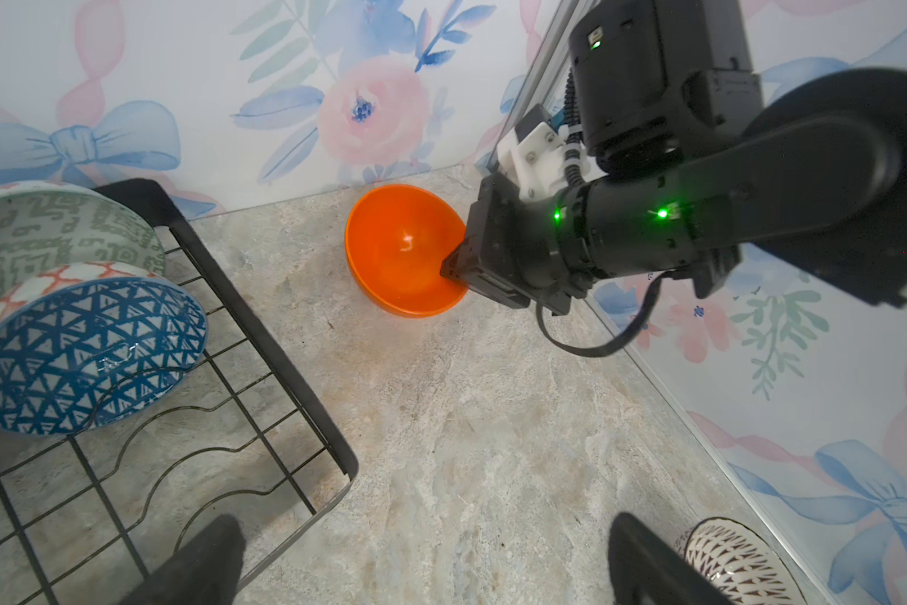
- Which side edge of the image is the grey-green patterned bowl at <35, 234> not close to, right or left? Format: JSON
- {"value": "right"}
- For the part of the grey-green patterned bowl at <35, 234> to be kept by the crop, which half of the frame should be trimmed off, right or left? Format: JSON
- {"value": "right"}
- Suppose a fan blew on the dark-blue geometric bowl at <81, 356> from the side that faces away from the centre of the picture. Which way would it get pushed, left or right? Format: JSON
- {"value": "right"}
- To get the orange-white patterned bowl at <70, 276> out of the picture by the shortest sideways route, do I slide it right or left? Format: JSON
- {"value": "left"}
